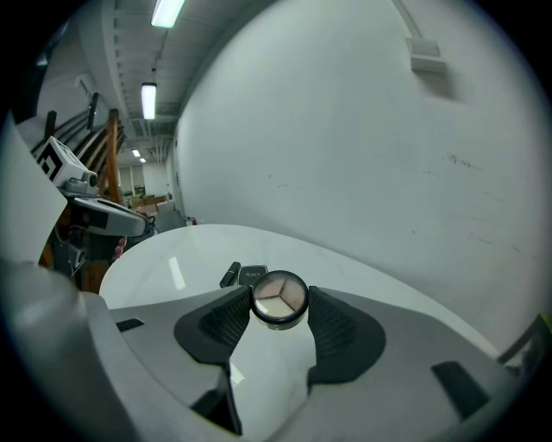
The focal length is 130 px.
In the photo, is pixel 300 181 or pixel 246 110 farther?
pixel 246 110

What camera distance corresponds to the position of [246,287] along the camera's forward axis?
3.81 inches

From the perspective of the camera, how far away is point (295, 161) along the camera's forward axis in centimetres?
43.2

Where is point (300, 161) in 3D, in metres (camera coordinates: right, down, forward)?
(0.067, -0.211, 0.419)

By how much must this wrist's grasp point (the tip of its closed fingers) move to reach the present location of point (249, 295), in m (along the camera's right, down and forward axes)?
(-0.018, 0.004, -0.011)

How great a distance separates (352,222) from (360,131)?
0.251m

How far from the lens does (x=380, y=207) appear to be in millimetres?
289

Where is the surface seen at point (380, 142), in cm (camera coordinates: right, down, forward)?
(24.8, -20.3, 24.7)

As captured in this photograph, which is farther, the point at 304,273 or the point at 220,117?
the point at 220,117

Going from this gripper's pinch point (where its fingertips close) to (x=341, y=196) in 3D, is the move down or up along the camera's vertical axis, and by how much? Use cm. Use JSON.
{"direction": "up", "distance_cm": 13.2}

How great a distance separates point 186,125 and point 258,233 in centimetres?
217.7

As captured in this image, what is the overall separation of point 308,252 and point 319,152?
31.3cm

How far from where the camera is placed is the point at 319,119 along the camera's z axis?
0.332 metres

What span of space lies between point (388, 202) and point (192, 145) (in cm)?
189.0

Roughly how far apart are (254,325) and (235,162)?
75.9 cm

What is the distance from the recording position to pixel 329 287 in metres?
0.264

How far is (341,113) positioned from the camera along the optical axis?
0.284 metres

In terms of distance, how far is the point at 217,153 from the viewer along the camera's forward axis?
82.3 cm

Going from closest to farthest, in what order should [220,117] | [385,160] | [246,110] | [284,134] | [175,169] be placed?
1. [385,160]
2. [284,134]
3. [246,110]
4. [220,117]
5. [175,169]

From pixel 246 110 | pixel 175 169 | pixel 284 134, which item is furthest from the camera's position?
pixel 175 169

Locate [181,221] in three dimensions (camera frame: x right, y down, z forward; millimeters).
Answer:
(-2358, -55, 2671)

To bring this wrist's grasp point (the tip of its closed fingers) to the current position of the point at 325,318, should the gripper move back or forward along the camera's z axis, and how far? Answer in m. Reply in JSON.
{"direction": "back", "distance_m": 0.033}

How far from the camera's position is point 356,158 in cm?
30.0

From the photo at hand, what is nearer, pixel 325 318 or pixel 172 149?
pixel 325 318

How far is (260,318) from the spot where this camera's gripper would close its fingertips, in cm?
2.9

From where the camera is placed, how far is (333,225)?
0.393 metres

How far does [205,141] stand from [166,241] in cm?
99.8
